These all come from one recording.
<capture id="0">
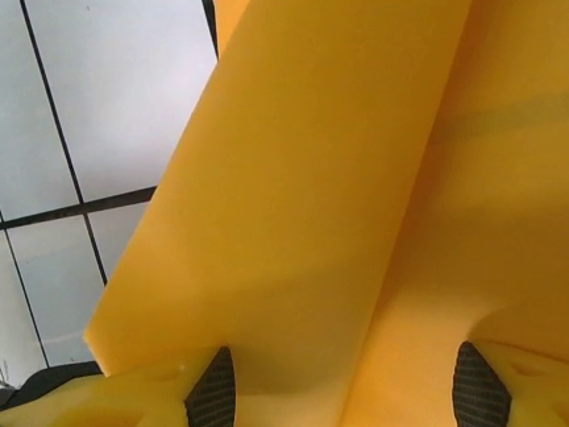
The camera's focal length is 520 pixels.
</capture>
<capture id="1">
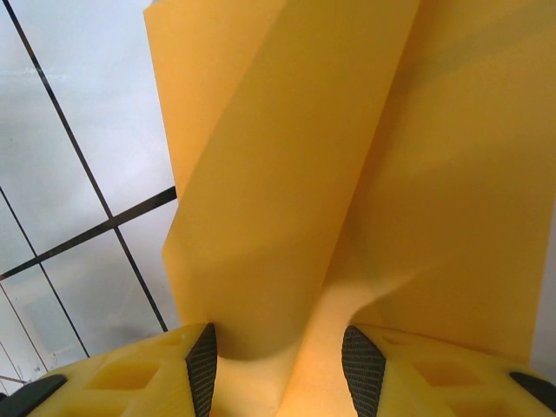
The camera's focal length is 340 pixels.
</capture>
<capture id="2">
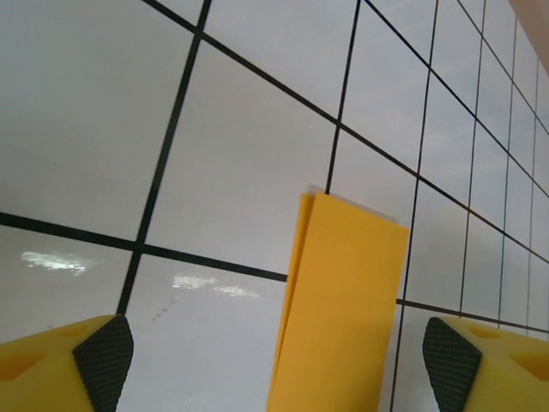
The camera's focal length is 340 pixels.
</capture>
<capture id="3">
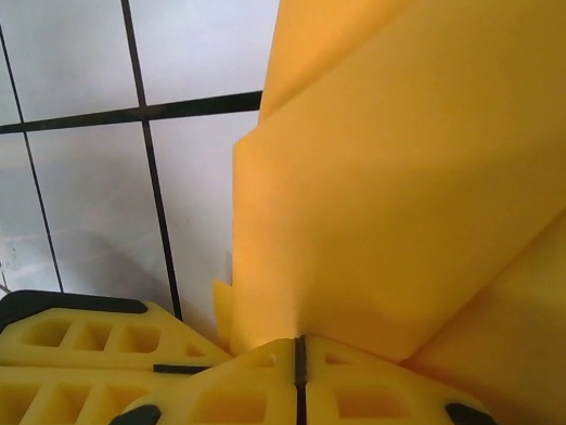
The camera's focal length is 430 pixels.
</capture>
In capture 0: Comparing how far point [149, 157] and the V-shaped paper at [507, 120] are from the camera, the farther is point [149, 157].
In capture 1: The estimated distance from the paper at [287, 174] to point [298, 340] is 4.6 centimetres.
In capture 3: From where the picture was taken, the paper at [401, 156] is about 6.6 centimetres away.
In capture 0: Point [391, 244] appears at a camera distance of 9.2 centimetres.
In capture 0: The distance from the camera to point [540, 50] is 6.8 centimetres.
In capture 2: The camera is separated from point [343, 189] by 21.4 centimetres.
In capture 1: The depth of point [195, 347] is 7.6 centimetres.
